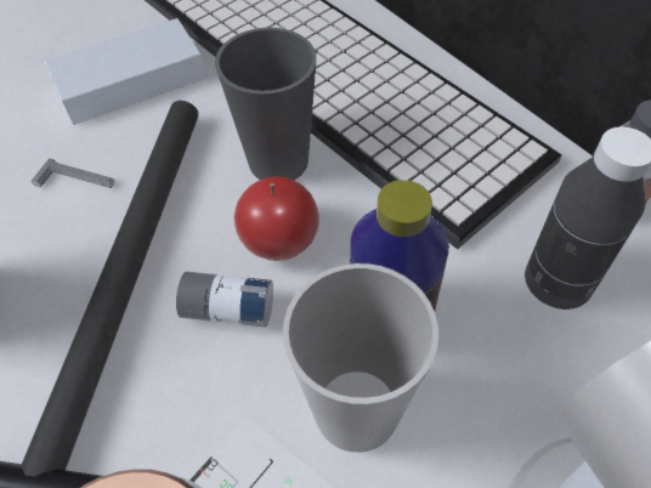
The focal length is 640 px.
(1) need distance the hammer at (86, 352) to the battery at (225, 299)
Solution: 3.7 inches
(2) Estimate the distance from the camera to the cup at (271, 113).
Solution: 17.9 inches
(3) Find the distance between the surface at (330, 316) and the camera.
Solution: 14.8 inches
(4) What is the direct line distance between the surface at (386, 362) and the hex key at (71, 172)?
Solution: 12.2 inches
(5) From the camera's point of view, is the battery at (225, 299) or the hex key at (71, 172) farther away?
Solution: the hex key
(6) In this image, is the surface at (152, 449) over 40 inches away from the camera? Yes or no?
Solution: no
